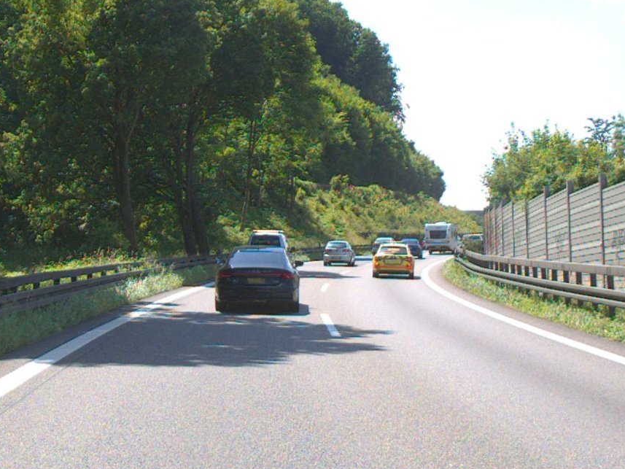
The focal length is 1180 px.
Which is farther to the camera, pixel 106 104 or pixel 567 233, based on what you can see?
pixel 106 104

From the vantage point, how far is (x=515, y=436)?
9.85 m

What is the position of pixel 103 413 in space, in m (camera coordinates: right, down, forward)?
(-1.87, 1.53, 10.42)

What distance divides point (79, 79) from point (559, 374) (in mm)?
33737

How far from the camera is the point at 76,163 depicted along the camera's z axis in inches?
1810

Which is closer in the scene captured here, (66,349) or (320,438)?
(320,438)

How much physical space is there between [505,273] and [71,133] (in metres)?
18.6

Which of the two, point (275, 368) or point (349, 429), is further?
point (275, 368)

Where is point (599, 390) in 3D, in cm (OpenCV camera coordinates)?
(314, 164, 1328)

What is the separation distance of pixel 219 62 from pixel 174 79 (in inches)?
317

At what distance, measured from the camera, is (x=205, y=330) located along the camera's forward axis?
20270 mm

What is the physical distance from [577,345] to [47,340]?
840cm

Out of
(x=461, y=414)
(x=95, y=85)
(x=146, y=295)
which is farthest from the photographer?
(x=95, y=85)

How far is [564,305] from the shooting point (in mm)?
27131

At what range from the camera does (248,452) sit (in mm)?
8664

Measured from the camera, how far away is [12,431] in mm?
9393

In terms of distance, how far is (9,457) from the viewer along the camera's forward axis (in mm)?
8173

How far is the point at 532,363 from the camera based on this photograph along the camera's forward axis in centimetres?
1587

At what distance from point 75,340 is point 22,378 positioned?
4847 mm

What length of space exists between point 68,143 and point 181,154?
10.4 m

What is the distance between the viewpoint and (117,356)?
15.4 meters

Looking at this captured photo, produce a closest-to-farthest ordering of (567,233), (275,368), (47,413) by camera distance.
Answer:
1. (47,413)
2. (275,368)
3. (567,233)

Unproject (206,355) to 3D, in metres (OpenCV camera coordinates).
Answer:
(-1.42, 1.54, 15.66)
